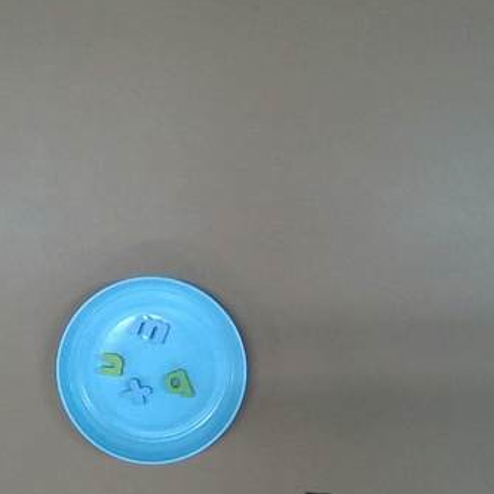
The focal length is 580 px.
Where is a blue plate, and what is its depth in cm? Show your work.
Position in the image: (150, 361)
Endpoints: (57, 370), (245, 370)
Size in pixels = 245 - 57 = 188 px
Real size ~ 19.8 cm
Distance = focal length * real size / size in pixels = 580 * 19.8 / 188 = 61.1 cm
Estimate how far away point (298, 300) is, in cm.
62.0
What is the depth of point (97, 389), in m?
0.624
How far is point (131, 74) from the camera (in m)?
0.607
